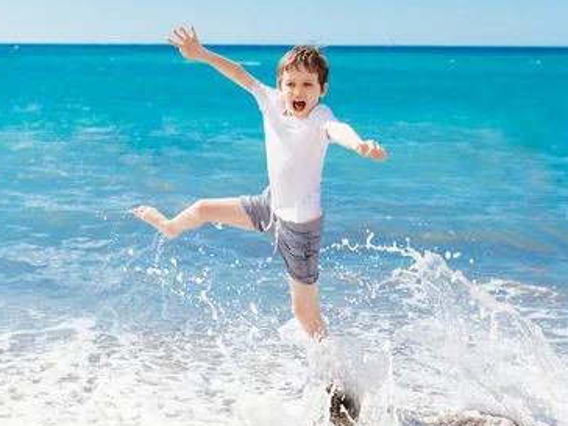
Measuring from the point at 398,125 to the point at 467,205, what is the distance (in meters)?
14.3

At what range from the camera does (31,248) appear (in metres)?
9.31

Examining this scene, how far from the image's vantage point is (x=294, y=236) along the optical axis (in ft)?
16.0

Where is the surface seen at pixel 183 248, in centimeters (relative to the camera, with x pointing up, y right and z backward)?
(-42, -117, -952)

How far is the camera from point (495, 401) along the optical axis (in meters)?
5.13

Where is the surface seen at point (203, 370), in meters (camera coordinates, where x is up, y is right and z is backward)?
(-1.13, -0.57, -5.86)

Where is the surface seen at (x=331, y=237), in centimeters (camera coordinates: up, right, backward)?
(-31, 59, -1029)

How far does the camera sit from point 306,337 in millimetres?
5105

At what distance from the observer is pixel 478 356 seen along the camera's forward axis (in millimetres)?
5437

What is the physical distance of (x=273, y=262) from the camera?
29.2 ft

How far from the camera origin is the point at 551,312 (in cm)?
738

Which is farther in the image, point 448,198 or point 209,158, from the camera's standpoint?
point 209,158

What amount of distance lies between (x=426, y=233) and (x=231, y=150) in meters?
9.44

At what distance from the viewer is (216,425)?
4.90 meters

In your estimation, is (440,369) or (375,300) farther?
(375,300)

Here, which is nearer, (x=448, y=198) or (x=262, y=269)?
(x=262, y=269)

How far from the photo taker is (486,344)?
5501 mm

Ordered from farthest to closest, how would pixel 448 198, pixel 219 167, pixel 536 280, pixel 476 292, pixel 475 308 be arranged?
pixel 219 167 > pixel 448 198 > pixel 536 280 > pixel 475 308 > pixel 476 292

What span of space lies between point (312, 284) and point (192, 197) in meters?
8.31

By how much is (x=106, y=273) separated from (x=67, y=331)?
6.07 feet

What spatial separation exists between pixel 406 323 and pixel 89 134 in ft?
55.7

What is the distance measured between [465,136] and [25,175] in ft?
42.4

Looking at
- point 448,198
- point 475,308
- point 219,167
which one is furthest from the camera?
point 219,167
